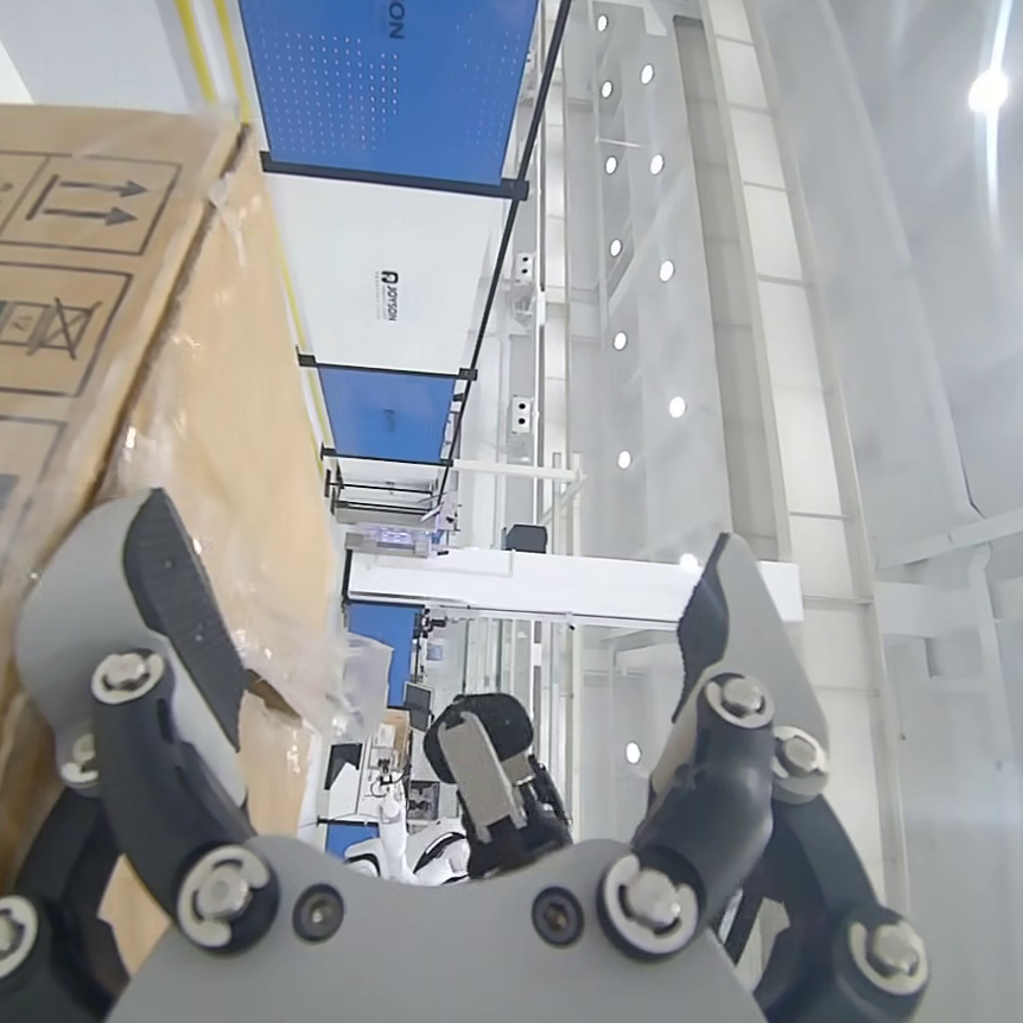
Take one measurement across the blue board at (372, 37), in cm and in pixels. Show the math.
Real size: about 91.6 cm
Opposite edges: (246, 37), (529, 37)
Size in pixels = 529 - 246 = 283 px
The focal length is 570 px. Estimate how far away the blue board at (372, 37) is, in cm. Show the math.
Depth = focal length * real size / size in pixels = 570 * 91.6 / 283 = 184.5 cm
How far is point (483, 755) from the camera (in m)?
0.261
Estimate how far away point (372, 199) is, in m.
2.365
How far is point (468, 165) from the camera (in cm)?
218.0
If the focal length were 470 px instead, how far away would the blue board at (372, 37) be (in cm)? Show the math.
Depth = focal length * real size / size in pixels = 470 * 91.6 / 283 = 152.1 cm
